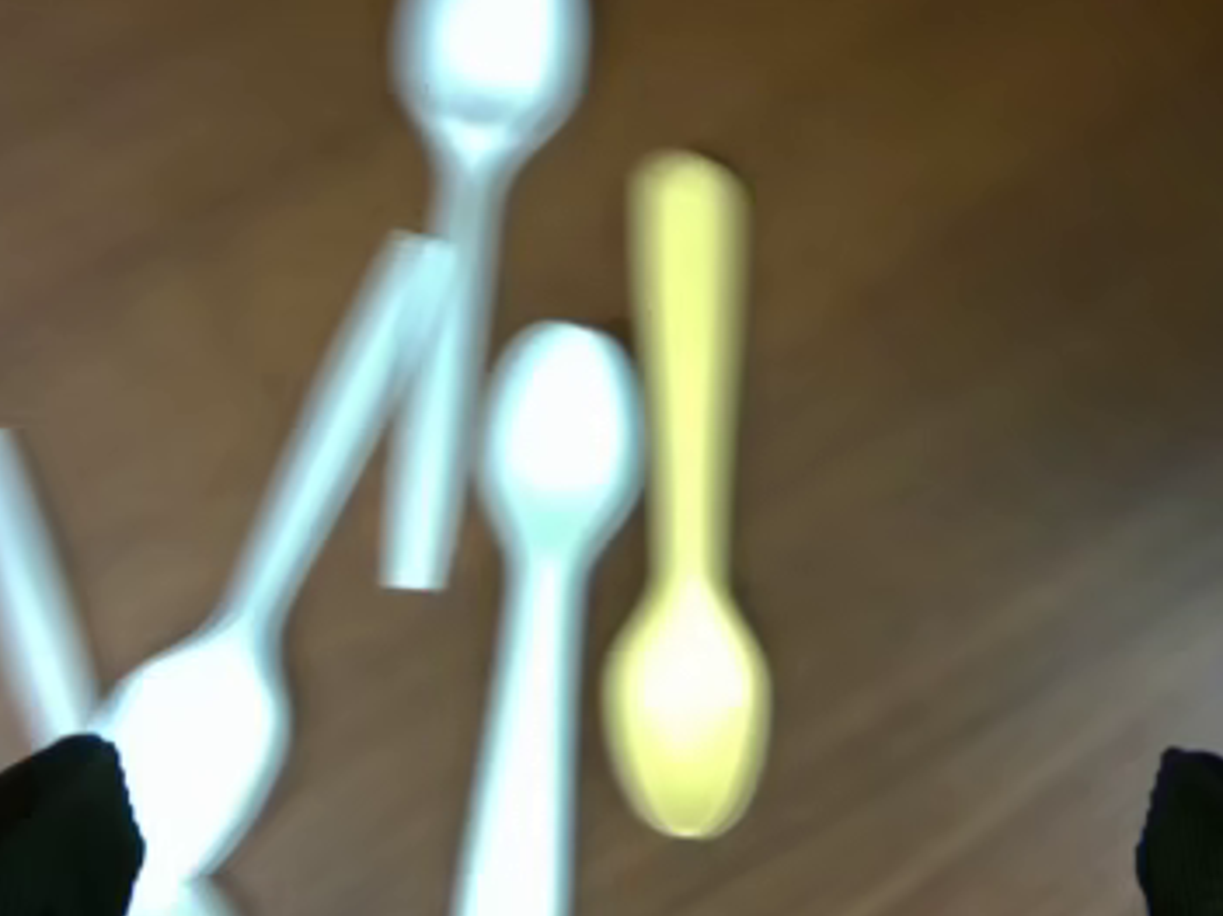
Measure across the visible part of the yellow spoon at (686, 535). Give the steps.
Physical size ≈ 16.5 cm
Opposite edges: (686, 154), (686, 834)
Size in the image = 834 − 154 = 680 px
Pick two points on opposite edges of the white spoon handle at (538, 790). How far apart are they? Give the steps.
Physical size ≈ 2.3 cm
Opposite edges: (476, 785), (573, 793)
Size in the image = √((573 − 476)² + (793 − 785)²) = 97 px
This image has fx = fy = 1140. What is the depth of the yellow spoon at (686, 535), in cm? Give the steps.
Distance = focal length × physical size ÷ size in the image = 1140 × 16.5 ÷ 680 = 27.7 cm
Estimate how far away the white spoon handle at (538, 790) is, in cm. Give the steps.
Distance = focal length × physical size ÷ size in the image = 1140 × 2.3 ÷ 97 = 27.0 cm
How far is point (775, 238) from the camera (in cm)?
28.5
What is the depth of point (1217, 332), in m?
0.287
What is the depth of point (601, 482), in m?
0.274
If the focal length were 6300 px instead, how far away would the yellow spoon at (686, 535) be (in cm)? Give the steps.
Distance = focal length × physical size ÷ size in the image = 6300 × 16.5 ÷ 680 = 152.9 cm
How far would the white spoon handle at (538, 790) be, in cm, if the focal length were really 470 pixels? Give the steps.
Distance = focal length × physical size ÷ size in the image = 470 × 2.3 ÷ 97 = 11.1 cm
